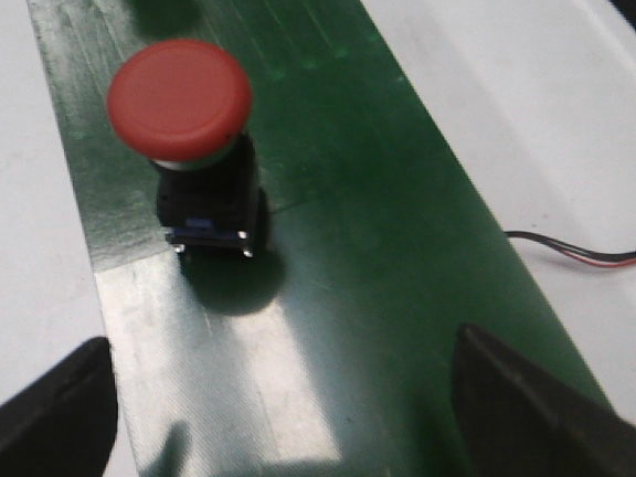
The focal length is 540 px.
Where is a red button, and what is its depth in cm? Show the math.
Pixel: (178, 102)
Edge pixels: (107, 99), (251, 99)
Size in the image = 251 − 107 = 144 px
Real size ≈ 3.5 cm
Distance = focal length × real size / size in the image = 540 × 3.5 / 144 = 13.1 cm
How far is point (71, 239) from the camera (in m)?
0.286
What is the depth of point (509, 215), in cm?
28.1
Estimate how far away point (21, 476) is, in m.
0.075
